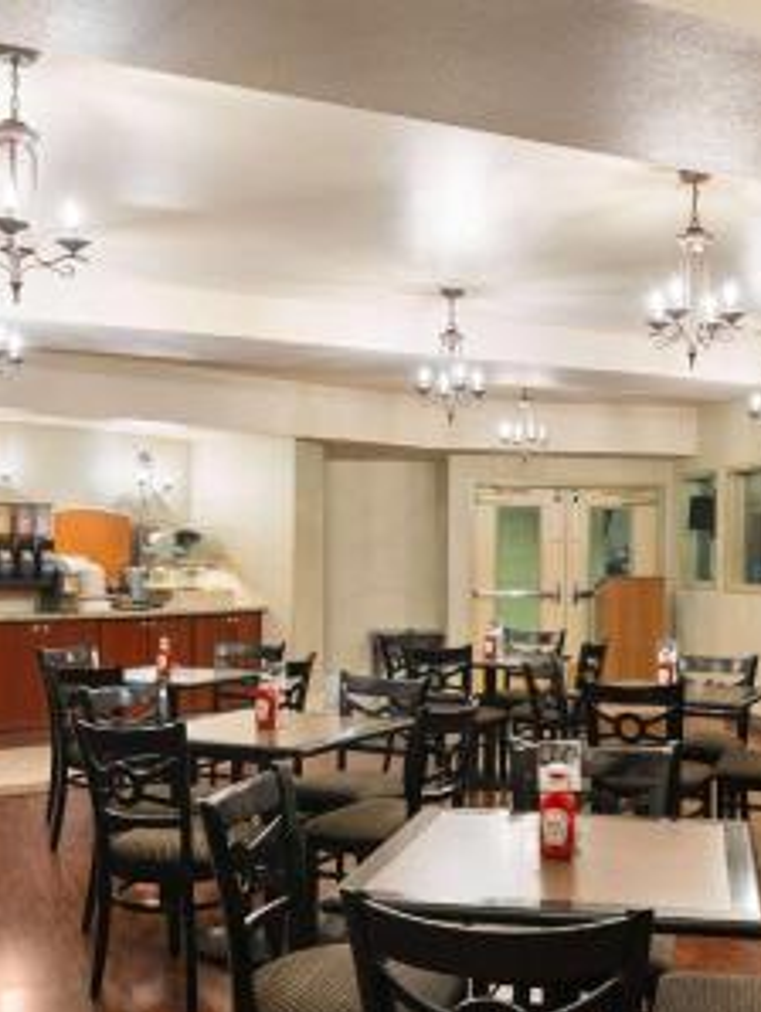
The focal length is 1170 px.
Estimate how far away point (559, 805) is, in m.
2.723
